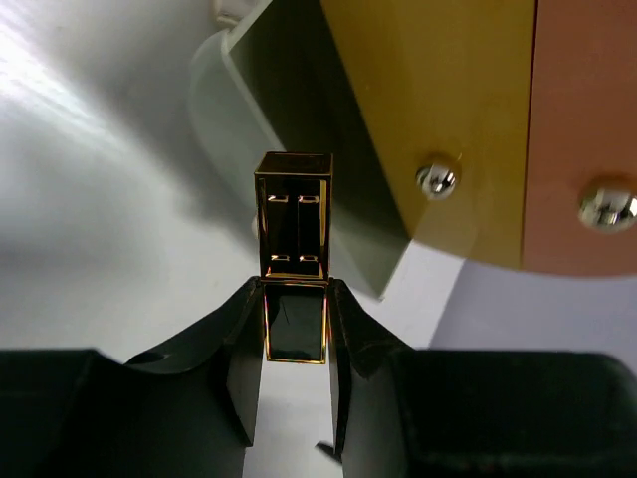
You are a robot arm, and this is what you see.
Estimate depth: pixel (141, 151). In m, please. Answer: The camera is 0.217 m from pixel (141, 151).
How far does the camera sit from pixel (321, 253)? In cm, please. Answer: Pixel (321, 253) sits about 13.4 cm away.
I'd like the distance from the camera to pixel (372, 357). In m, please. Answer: 0.074 m or so.
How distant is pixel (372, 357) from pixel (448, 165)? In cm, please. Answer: It's about 14.6 cm.
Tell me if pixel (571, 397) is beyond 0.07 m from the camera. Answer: No.
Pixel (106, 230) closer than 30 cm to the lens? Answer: Yes.
